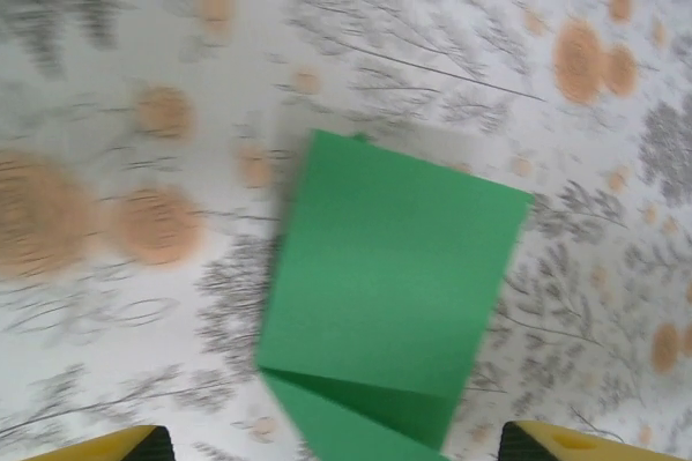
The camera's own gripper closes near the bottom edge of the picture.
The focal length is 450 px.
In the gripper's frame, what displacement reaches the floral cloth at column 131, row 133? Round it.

Left by 7 centimetres, up by 5 centimetres and forward by 9 centimetres

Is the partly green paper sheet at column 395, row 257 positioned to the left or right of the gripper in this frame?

Right

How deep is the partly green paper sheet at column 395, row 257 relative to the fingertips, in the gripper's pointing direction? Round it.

About 10 centimetres

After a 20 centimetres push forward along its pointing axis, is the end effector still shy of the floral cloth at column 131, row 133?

Nope

